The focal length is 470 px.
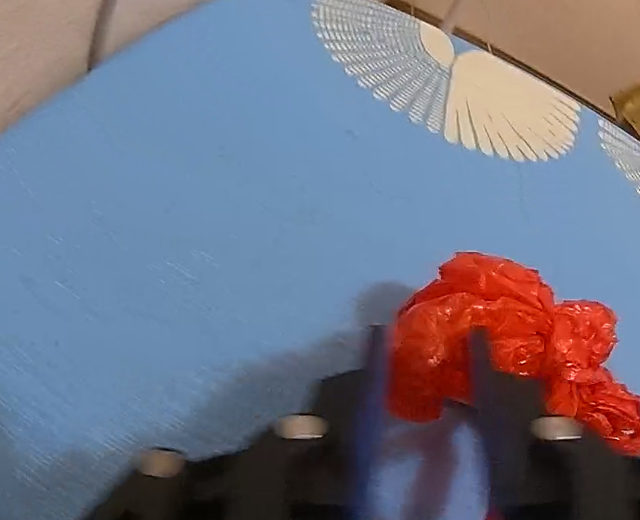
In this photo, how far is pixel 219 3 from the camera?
1.022 feet

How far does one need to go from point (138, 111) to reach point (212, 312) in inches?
4.57

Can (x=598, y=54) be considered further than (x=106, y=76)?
Yes

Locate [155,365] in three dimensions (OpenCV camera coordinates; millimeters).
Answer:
(-56, 35, 147)

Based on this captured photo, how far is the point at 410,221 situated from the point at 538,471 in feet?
0.559

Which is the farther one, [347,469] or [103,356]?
[103,356]

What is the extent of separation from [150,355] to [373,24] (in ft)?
1.096

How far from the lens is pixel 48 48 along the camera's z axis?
0.623 feet

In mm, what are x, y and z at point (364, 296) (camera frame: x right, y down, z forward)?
(18, 15, 192)

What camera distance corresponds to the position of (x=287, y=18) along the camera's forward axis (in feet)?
1.087

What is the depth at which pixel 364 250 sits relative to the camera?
0.683 feet

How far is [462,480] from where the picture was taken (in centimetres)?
14.8

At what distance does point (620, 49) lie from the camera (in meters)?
1.130

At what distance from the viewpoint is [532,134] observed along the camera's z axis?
0.339 m

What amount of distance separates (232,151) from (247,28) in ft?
0.448

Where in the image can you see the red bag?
(497,331)

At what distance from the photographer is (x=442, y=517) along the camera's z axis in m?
0.138

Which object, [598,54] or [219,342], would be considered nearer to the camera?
[219,342]
